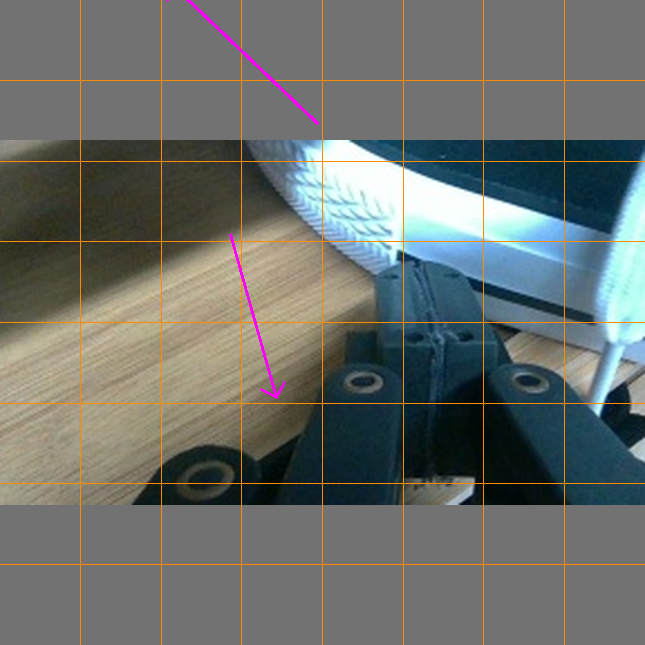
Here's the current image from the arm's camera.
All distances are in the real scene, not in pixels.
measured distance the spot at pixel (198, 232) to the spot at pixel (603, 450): 4.6 in.
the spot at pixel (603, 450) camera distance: 2.2 in.
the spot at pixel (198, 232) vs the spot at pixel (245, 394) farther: The spot at pixel (198, 232).
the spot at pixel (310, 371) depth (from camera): 4.4 in.
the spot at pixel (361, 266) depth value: 5.0 in.
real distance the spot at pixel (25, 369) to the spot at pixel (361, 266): 3.3 in.
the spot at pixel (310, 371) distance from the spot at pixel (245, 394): 0.6 in.
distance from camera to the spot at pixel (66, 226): 5.8 in.
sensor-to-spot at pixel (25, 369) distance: 4.8 in.
